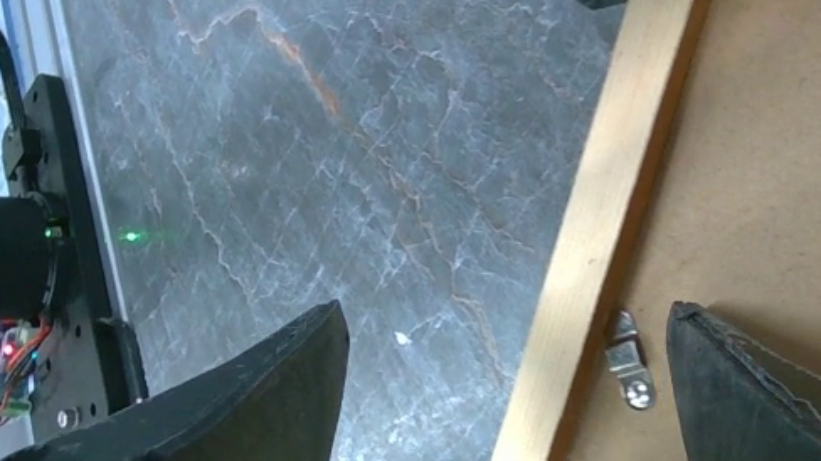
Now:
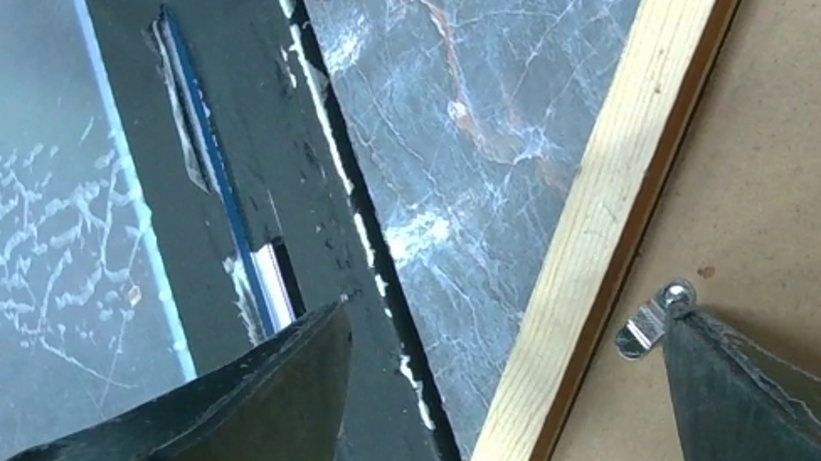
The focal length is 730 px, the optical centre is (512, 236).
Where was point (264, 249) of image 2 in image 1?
out of view
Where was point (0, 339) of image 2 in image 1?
out of view
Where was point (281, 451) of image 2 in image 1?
on the gripper
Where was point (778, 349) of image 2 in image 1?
on the gripper
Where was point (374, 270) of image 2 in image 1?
out of view
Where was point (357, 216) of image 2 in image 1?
out of view
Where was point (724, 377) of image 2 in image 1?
on the gripper
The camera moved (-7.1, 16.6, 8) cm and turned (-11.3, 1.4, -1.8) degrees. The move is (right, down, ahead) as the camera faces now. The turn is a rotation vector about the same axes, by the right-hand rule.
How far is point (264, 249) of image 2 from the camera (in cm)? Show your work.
In image 1: out of view, so can't triangulate
Depth by eye ≈ 25.6 cm
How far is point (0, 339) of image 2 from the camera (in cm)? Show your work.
In image 1: out of view, so can't triangulate
Depth by eye ≈ 41.2 cm
